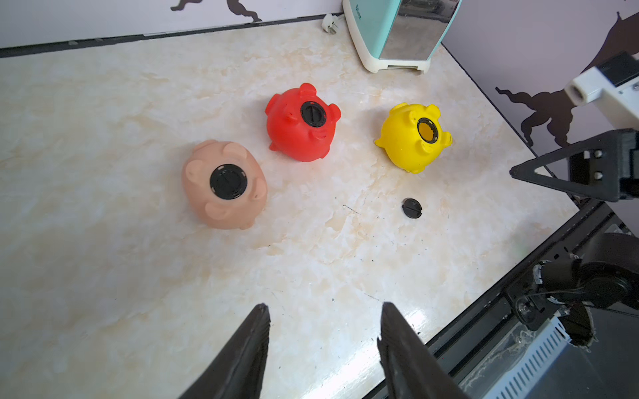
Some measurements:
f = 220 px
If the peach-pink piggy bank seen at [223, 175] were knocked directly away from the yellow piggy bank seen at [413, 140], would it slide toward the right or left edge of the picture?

left

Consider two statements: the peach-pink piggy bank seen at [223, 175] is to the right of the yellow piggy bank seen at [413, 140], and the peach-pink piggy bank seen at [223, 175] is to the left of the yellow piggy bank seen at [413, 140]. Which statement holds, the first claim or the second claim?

the second claim

